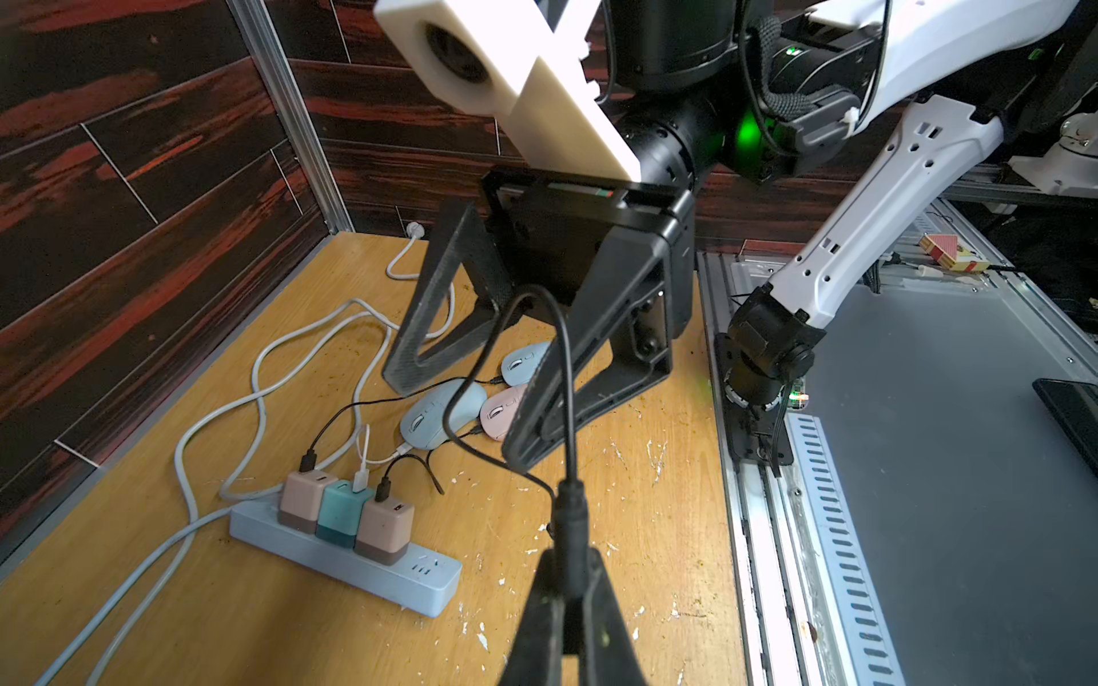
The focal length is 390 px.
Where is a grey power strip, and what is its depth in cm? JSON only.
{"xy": [417, 584], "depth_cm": 32.8}
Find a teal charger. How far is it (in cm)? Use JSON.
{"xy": [341, 506], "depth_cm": 34.2}
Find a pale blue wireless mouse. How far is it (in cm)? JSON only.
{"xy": [421, 425], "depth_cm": 44.6}
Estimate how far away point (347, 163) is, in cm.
70.5
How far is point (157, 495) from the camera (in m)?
0.417
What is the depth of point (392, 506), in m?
0.345
